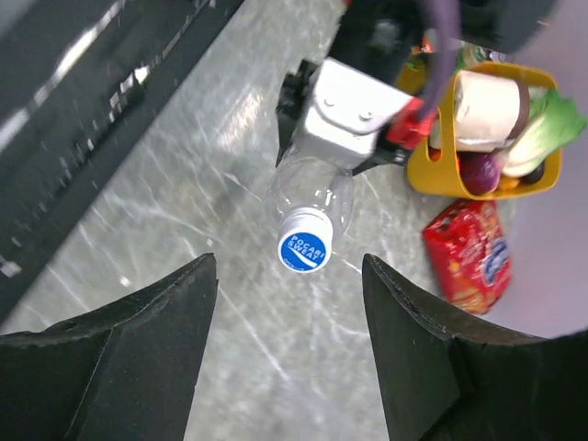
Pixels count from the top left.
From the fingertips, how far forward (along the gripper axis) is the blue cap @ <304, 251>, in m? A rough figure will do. around 0.03 meters
